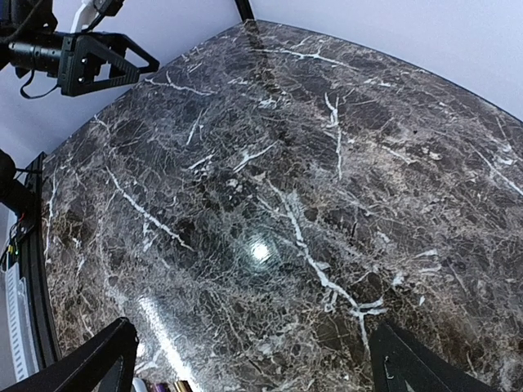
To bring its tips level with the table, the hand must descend 6.2 in.
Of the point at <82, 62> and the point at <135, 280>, the point at <135, 280> is lower.
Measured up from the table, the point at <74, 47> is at 8.7 in.
